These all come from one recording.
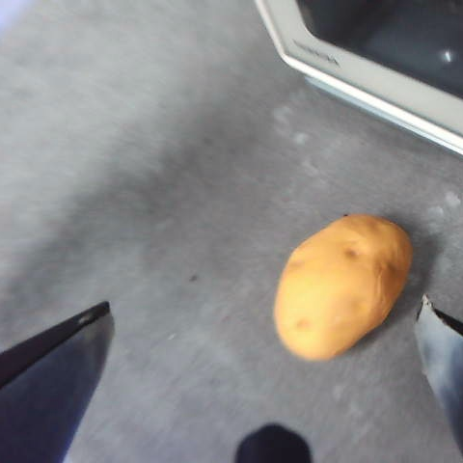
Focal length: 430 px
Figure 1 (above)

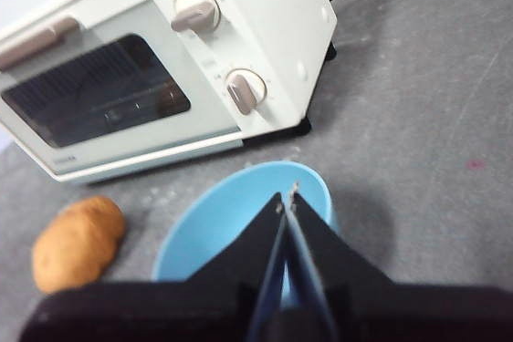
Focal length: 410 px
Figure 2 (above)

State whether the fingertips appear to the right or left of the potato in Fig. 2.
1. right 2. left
1. right
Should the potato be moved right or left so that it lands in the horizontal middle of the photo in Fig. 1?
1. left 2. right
1. left
